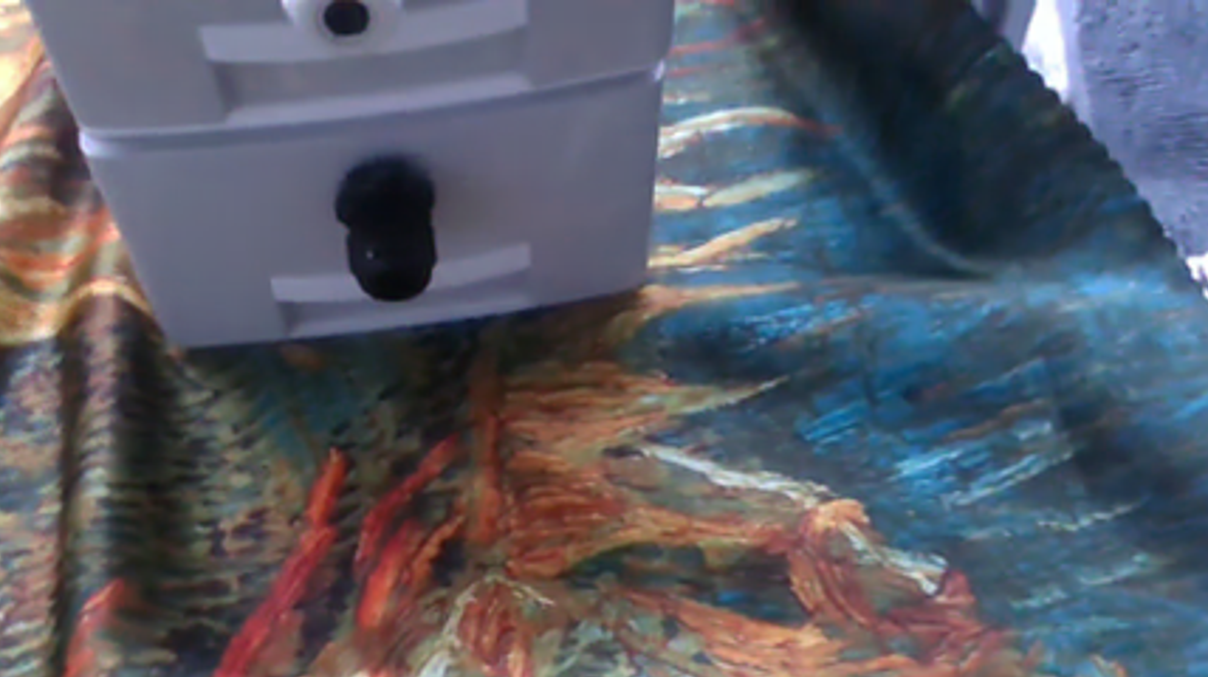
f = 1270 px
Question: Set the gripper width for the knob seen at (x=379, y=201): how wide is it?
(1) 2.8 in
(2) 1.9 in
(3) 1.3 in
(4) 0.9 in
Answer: 4

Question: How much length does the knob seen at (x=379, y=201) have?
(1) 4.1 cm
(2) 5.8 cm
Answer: 1

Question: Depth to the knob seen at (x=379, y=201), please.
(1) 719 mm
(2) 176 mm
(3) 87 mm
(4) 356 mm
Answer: 4

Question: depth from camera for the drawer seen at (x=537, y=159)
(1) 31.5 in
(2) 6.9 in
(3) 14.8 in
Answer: 3

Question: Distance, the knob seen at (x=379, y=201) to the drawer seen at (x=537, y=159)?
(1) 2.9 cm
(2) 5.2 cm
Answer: 2

